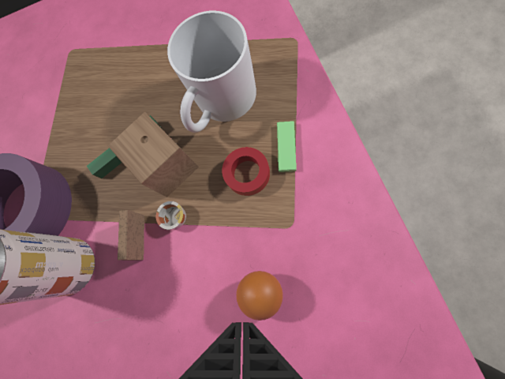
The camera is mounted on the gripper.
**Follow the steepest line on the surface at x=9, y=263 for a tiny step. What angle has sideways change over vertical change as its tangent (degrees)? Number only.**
1

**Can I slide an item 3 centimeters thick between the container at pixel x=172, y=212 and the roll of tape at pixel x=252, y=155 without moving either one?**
yes

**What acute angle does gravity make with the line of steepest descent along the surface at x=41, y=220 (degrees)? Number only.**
0

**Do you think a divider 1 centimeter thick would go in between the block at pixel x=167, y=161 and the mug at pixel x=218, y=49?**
yes

